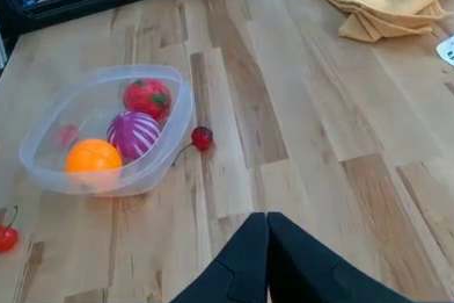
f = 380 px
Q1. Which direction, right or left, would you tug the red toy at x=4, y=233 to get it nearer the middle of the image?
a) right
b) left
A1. a) right

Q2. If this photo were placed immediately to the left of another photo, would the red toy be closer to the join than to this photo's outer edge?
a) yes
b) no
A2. b) no

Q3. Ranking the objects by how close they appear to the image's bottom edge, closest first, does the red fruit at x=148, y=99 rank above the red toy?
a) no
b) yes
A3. a) no

